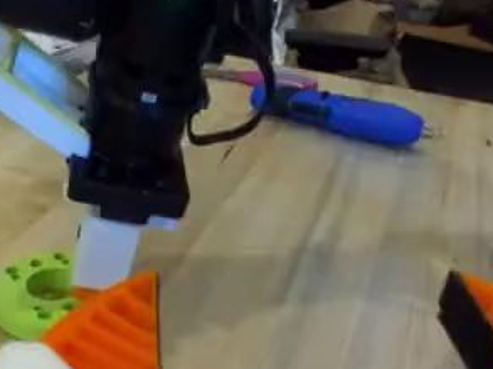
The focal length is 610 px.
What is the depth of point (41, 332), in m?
0.41
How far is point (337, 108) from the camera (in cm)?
72.7
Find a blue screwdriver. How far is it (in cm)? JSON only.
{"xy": [386, 123], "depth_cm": 70.6}
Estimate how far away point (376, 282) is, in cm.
50.5
